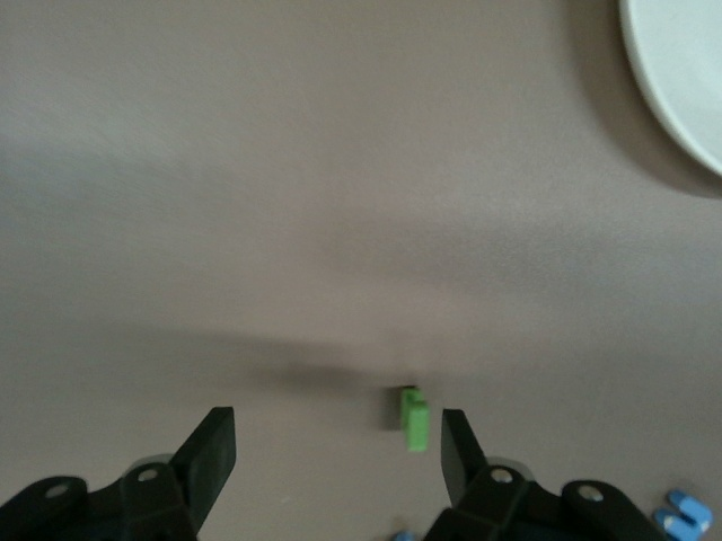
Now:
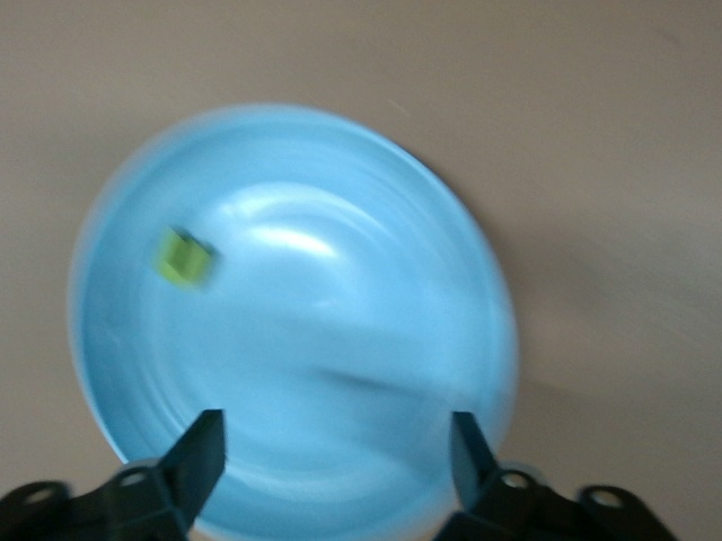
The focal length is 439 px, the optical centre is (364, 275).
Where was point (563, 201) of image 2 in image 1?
out of view
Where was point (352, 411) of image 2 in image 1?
out of view
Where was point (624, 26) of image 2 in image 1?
out of view
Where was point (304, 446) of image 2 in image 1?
out of view
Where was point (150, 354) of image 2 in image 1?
out of view
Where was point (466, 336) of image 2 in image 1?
out of view
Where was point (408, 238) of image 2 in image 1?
out of view
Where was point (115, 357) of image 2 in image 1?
out of view
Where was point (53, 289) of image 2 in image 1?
out of view
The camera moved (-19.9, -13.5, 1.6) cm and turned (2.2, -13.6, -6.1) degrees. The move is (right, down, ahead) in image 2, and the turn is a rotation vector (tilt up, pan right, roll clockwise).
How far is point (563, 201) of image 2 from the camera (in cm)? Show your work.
Same point in image 1: out of view, so can't triangulate
Estimated depth ≈ 18.8 cm
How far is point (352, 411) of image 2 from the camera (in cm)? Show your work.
Same point in image 1: out of view, so can't triangulate
Estimated depth ≈ 20.9 cm
